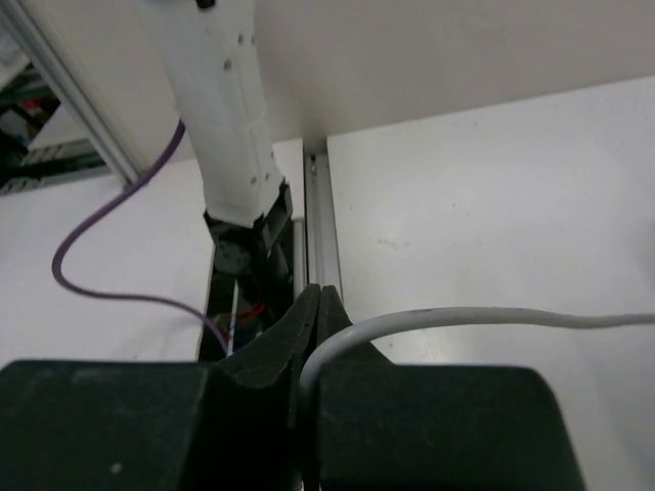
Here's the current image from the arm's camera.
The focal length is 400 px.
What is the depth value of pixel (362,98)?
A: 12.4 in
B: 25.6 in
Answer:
B
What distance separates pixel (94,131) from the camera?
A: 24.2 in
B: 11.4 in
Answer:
A
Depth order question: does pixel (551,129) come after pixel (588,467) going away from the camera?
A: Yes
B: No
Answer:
A
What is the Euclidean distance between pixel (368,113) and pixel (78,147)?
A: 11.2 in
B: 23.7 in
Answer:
B
